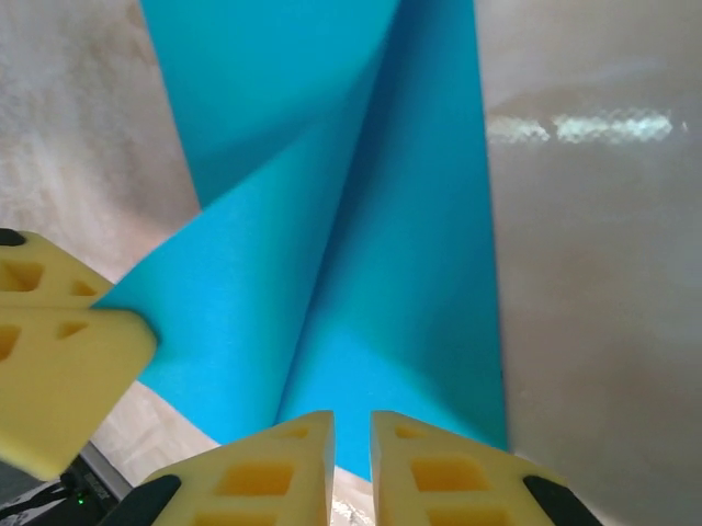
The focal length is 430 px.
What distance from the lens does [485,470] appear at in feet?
0.214

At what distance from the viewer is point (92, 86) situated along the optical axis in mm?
171

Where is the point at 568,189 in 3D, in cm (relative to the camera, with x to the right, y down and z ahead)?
(3.6, -1.3, 7.1)

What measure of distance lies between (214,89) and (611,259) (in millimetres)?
108

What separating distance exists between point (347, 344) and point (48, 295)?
0.234 ft

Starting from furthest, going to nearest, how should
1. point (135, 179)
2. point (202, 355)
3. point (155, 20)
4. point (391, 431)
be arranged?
point (135, 179), point (155, 20), point (202, 355), point (391, 431)

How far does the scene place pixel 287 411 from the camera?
0.143 metres

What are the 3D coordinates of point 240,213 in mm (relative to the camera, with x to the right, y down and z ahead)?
(-22, -11, 86)

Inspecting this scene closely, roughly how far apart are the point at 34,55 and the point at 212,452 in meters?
0.224

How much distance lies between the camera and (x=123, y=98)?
15.7cm

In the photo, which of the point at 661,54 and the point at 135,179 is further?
the point at 135,179

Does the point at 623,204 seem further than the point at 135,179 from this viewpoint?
No

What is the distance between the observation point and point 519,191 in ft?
0.249

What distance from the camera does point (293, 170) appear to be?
0.284 ft

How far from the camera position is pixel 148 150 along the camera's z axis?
15.6 cm

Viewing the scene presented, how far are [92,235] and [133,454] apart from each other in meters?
0.156

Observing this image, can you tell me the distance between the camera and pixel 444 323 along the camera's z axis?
9.3 centimetres

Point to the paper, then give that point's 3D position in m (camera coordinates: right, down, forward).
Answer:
[383, 274], at (0.007, 0.002, 0.100)
